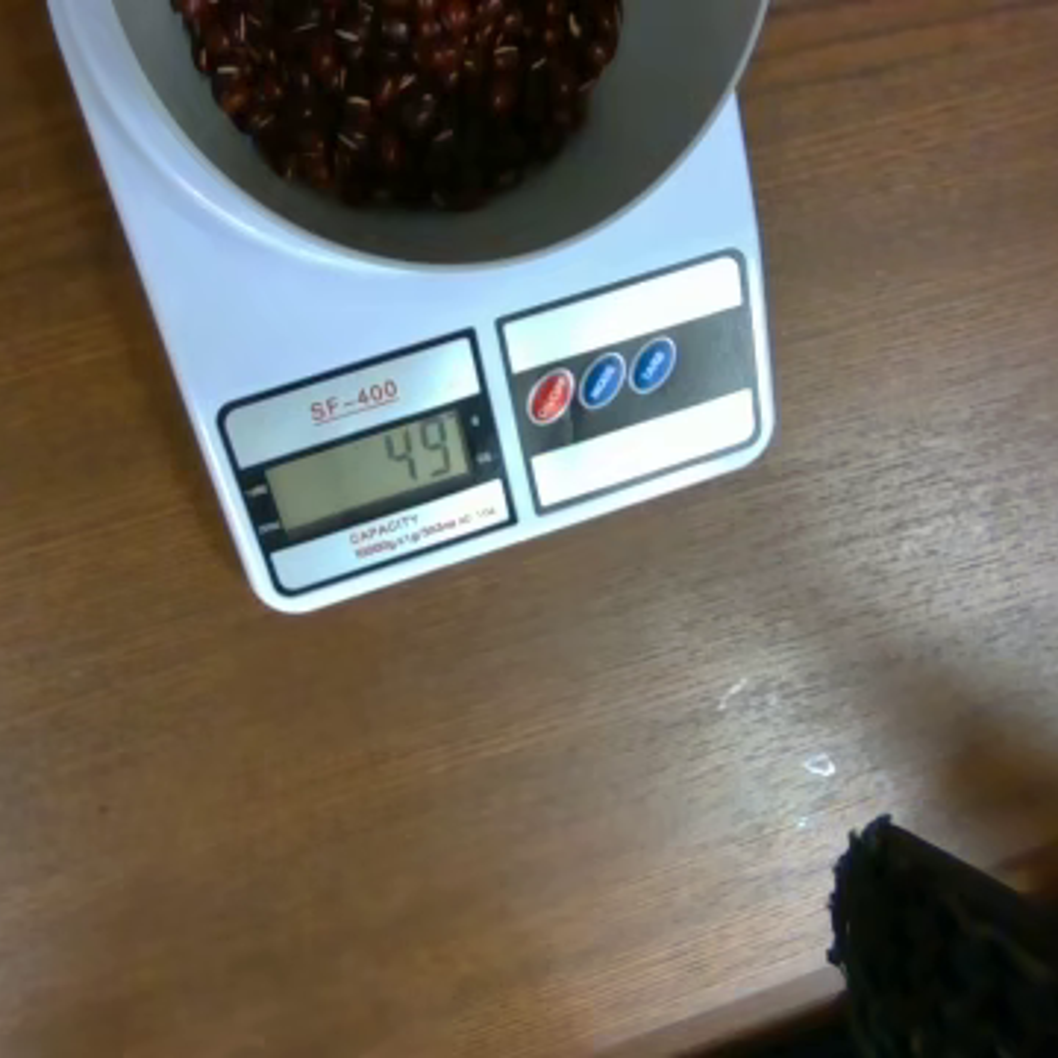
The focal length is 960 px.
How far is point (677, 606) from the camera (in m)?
0.296
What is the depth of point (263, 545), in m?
0.250
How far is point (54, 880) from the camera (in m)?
0.285
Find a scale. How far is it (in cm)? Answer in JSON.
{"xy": [468, 377], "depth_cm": 24.5}
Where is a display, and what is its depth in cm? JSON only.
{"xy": [389, 465], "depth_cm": 24.9}
